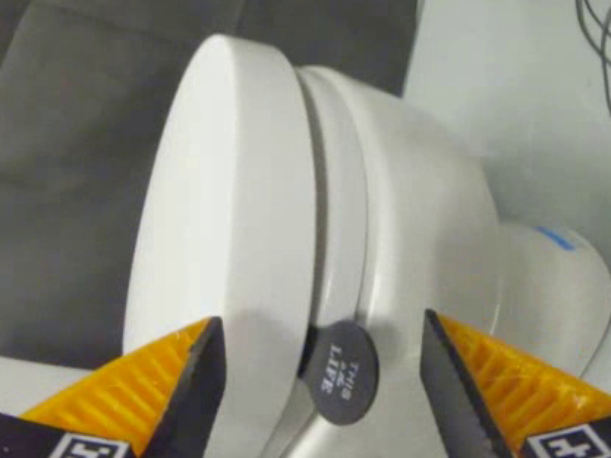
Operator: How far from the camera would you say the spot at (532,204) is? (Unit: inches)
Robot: 19.0 inches, roughly.
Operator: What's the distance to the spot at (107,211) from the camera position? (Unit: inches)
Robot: 25.7 inches.
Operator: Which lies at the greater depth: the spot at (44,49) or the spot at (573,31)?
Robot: The farther one is the spot at (44,49).
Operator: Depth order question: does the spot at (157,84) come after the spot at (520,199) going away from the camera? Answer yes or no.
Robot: yes
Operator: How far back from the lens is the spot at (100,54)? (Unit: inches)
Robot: It's 23.4 inches away.
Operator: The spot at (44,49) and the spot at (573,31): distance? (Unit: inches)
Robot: The distance is about 27.4 inches.
